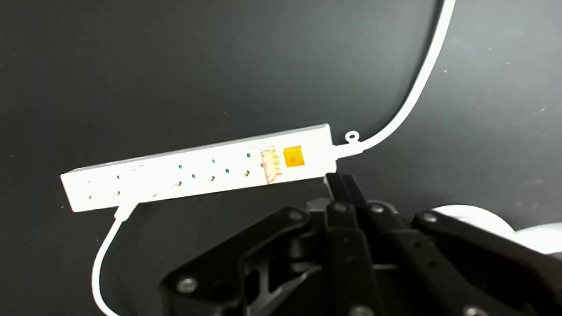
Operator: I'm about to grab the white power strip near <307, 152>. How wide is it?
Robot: That'd be about 5.3 centimetres.
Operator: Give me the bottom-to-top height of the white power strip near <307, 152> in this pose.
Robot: I'd say 4.1 centimetres.
